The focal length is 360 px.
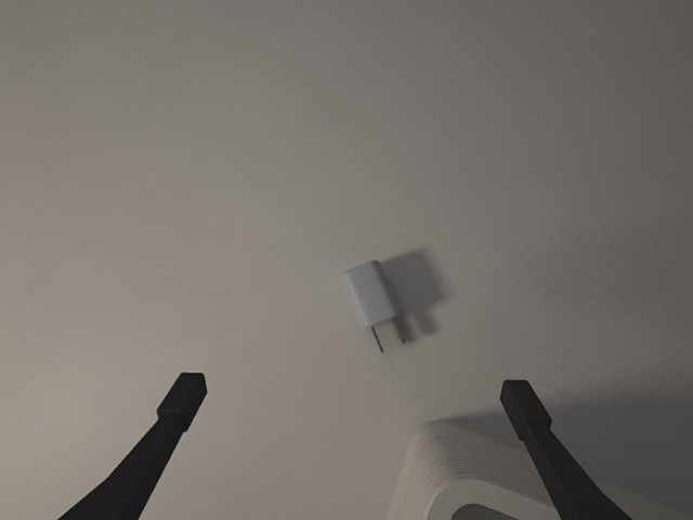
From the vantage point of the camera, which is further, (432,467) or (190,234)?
(190,234)

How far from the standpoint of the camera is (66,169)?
0.25 metres

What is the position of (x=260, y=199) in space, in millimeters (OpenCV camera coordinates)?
(-56, -39, 236)

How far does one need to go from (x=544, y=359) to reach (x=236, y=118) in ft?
0.80

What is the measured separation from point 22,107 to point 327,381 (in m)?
0.29

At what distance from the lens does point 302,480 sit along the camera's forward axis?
207mm

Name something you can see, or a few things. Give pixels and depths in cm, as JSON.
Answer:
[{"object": "charger", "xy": [371, 297], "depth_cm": 19.6}]

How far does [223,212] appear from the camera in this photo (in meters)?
0.24

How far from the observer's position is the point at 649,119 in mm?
224

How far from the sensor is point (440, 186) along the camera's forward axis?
0.23m

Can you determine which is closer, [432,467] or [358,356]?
[432,467]

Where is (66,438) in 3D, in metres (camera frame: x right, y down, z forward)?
(-0.170, 0.108, 0.221)

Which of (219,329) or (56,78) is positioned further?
(56,78)

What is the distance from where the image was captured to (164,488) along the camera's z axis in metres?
0.21

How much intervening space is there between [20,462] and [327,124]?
0.931ft

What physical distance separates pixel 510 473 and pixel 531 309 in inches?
3.75

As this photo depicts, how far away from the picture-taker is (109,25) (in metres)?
0.27

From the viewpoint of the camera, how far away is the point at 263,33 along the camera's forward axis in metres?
0.26
